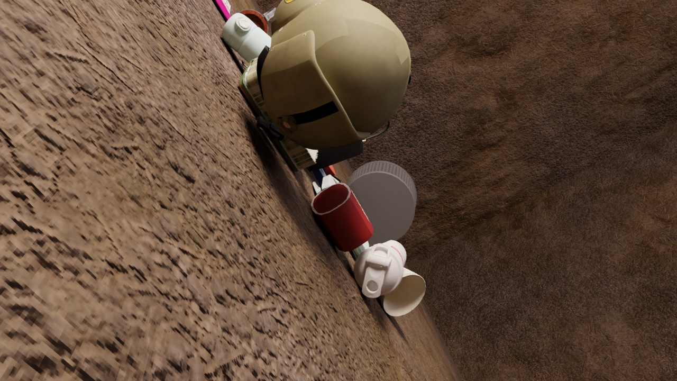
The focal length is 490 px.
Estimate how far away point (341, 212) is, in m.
1.031
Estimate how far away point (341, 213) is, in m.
0.877
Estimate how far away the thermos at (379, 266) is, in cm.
100.6
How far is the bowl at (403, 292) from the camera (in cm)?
113.2
